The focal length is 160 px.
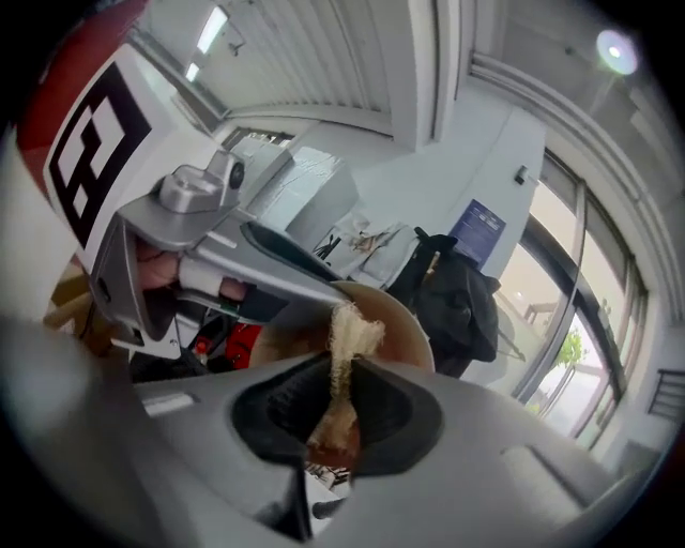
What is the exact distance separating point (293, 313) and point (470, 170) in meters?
1.639

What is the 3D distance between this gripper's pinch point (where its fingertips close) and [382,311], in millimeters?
44

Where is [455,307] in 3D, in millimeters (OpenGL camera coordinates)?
(346, -107, -436)

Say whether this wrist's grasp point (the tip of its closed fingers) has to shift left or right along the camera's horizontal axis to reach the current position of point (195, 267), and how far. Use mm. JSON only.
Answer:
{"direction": "left", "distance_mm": 60}

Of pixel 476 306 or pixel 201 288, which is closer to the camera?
pixel 201 288

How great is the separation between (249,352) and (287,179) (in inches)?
39.96

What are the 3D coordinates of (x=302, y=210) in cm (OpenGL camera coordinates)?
(-23.3, 35.3, -85.2)

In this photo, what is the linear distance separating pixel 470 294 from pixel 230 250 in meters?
0.594

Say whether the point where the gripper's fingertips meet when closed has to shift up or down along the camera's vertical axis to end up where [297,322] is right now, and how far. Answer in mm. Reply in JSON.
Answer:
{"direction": "up", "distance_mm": 23}

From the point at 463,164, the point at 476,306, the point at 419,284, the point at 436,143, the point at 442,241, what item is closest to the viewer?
the point at 476,306

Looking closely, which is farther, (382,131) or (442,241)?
(382,131)

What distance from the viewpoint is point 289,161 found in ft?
3.218

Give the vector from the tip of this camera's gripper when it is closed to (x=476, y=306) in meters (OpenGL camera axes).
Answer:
(0.455, -0.060, -0.340)

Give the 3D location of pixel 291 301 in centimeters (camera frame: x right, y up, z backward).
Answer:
(-2.8, -1.5, -8.2)

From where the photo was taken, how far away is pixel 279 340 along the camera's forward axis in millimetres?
114

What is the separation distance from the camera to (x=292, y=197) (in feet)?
2.889

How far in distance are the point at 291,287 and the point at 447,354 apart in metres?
0.649

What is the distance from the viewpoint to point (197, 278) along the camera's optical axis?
0.199 ft

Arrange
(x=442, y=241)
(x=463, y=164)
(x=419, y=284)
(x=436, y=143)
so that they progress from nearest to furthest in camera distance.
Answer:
(x=419, y=284), (x=442, y=241), (x=463, y=164), (x=436, y=143)

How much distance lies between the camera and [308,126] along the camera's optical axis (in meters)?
1.623

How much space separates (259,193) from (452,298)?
4.133 feet

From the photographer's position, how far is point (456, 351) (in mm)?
464

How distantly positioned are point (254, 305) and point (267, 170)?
47.80 inches

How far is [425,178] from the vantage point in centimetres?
107.5

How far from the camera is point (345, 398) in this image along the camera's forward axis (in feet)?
0.310

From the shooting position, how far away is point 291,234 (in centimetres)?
92.0

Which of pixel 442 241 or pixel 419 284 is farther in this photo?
pixel 442 241
